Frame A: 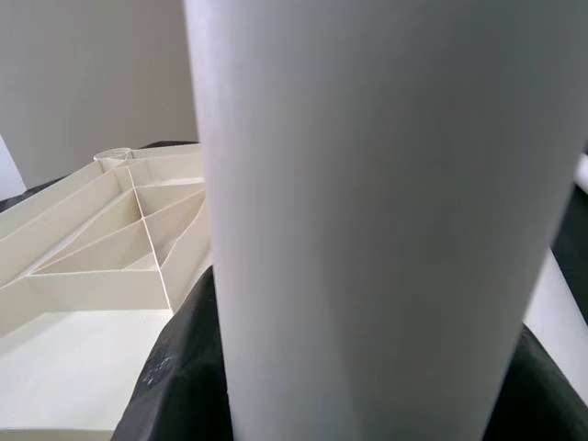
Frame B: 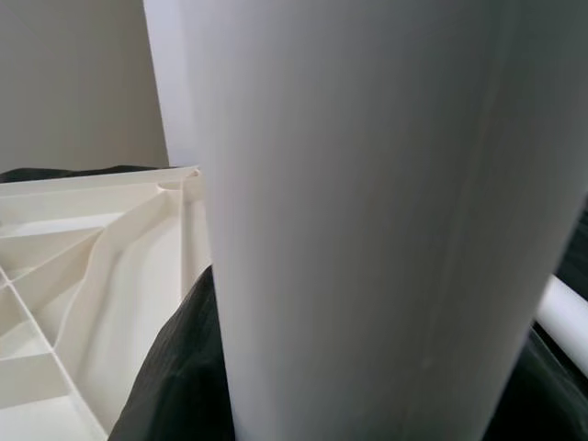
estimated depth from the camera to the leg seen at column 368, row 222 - 5 centimetres
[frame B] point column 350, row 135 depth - 4 centimetres
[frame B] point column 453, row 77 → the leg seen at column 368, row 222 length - 2 centimetres
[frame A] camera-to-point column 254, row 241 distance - 5 centimetres
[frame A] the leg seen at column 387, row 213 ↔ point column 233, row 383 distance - 4 centimetres
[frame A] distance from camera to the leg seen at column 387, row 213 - 5 centimetres
